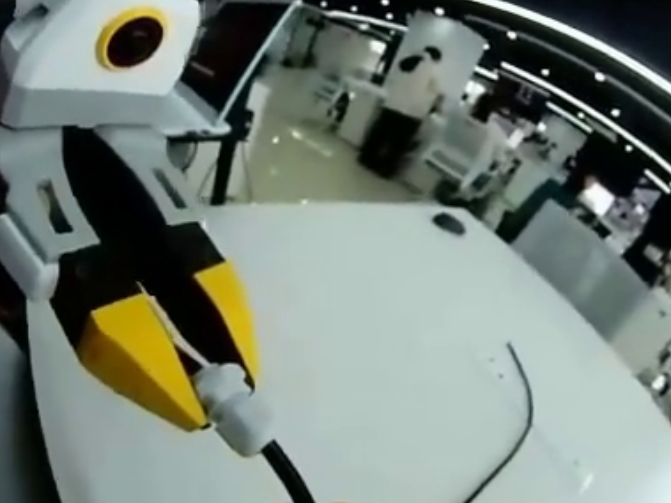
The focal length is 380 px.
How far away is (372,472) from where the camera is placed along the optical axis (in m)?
0.334

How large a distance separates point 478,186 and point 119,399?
3.245m

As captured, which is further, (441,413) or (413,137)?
(413,137)

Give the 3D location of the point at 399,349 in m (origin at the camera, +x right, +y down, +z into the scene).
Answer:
(0.091, 0.135, 0.509)

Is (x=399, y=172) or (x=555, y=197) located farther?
(x=399, y=172)

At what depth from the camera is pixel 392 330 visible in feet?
1.773

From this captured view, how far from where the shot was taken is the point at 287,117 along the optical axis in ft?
15.000

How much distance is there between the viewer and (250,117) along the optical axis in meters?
0.739

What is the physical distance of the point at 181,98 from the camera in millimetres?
692

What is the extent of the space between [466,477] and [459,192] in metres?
2.940

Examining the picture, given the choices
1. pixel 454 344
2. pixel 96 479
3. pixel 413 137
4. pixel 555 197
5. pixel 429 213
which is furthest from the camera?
pixel 413 137

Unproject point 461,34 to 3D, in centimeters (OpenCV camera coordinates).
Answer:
(204.9, -358.2, 508.9)

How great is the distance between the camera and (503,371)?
1.845ft

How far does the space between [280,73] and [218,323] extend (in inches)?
234.03

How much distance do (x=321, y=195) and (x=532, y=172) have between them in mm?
3772

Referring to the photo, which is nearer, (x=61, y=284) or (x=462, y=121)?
(x=61, y=284)

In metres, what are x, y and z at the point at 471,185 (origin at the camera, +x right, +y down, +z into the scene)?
(1.148, -0.595, 3.011)

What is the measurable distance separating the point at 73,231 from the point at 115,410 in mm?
275

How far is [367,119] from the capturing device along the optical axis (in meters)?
4.075

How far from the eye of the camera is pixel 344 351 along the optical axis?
46.9 centimetres

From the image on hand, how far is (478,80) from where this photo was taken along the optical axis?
17.672ft

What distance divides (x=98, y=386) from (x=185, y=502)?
147 millimetres

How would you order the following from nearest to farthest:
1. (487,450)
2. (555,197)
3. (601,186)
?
(487,450), (555,197), (601,186)
